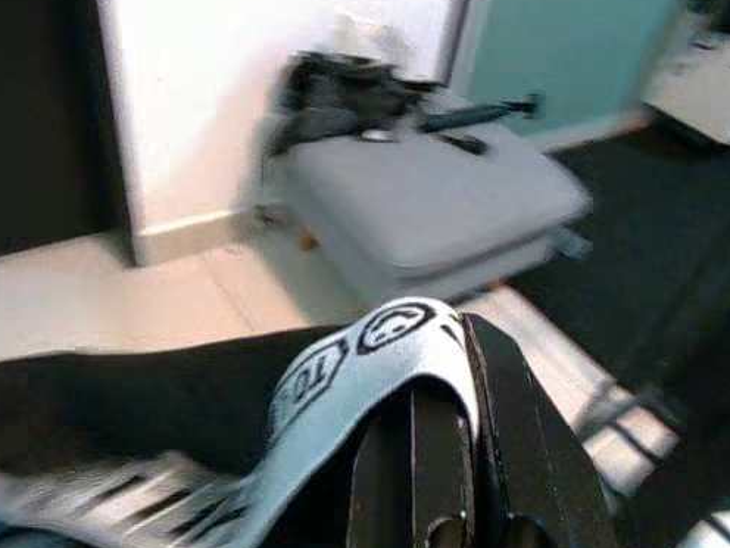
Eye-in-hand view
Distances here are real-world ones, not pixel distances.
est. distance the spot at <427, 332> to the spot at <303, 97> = 44.5 inches
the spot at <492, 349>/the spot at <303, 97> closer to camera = the spot at <492, 349>
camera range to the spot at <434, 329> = 3.5 inches
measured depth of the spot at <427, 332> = 3.4 inches
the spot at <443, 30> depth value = 52.7 inches
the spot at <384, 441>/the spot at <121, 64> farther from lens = the spot at <121, 64>
